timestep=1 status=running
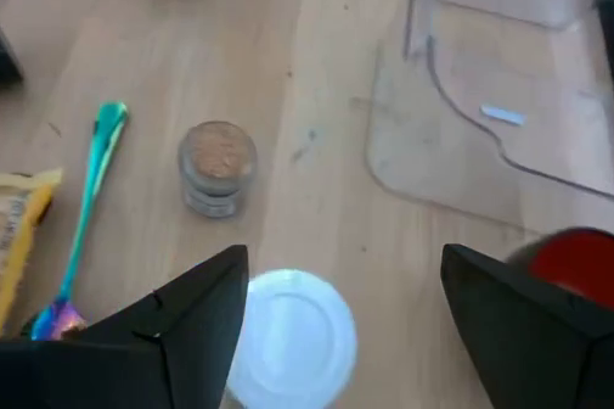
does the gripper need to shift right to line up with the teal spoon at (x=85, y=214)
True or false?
False
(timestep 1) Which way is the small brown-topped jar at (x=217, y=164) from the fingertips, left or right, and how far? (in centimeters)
Left by 5.3 cm
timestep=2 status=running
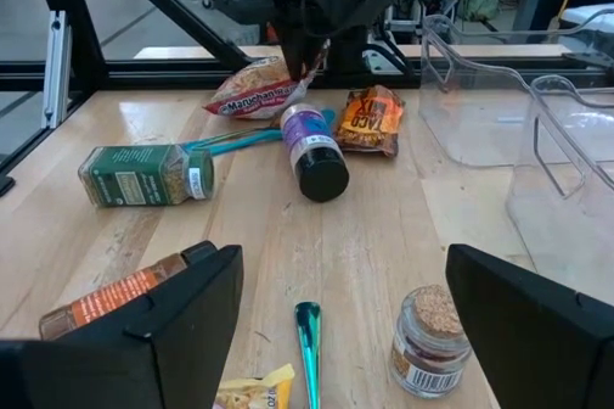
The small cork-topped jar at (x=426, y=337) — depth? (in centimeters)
19.1 cm
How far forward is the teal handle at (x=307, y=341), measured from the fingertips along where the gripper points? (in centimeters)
9.4 cm
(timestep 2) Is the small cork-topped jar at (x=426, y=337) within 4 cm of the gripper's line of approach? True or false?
False
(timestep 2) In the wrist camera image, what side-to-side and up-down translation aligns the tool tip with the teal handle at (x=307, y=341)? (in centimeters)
Left by 1.0 cm, then down by 11.4 cm
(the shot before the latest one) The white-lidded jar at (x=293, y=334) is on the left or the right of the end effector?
Left
